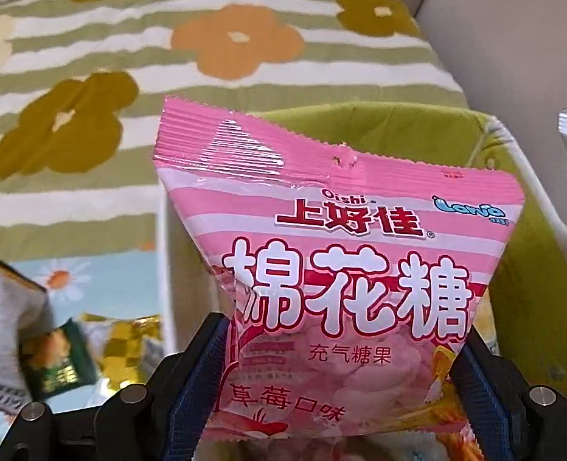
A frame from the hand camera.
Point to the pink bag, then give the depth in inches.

column 339, row 271, 3.3 inches

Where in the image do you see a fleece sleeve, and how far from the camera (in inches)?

I can't find the fleece sleeve in this picture.

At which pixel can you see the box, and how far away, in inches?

column 533, row 291, 9.2 inches

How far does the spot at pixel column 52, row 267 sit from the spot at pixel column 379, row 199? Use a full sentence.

The distance of the spot at pixel column 379, row 199 from the spot at pixel column 52, row 267 is about 12.6 inches.

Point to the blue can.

The camera can't see the blue can from here.

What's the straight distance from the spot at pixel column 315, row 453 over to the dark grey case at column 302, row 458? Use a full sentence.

I'd need a view that shows the dark grey case, and this one doesn't.

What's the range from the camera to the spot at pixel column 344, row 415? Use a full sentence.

Seen from the camera, the spot at pixel column 344, row 415 lies at a depth of 3.5 inches.

